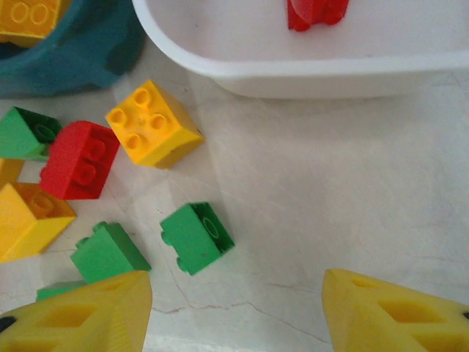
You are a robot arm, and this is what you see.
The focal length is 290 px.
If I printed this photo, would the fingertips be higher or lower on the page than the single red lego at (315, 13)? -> lower
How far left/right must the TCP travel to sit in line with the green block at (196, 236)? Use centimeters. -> 1.9 centimeters to the left
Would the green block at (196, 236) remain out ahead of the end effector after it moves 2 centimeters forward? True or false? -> true
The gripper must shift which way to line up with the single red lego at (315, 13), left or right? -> right
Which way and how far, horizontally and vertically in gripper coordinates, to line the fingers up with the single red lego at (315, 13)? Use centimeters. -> 3.8 centimeters to the right, 8.2 centimeters up
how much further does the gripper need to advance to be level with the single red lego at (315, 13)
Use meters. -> about 0.086 meters
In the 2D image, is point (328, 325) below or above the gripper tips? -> below
